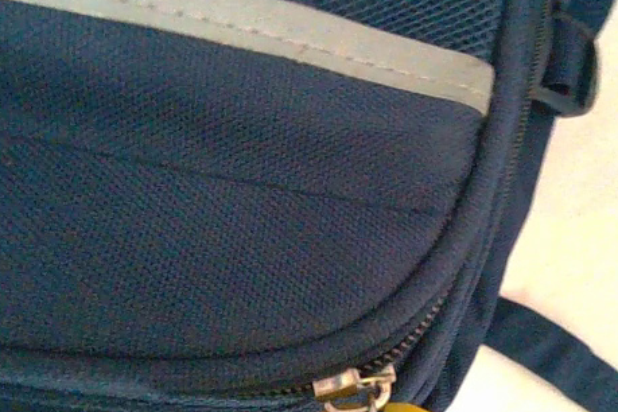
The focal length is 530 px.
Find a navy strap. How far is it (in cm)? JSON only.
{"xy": [524, 335], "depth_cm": 23.1}
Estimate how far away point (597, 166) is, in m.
0.259
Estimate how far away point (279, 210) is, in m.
0.098
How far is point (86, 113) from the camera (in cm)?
8.9
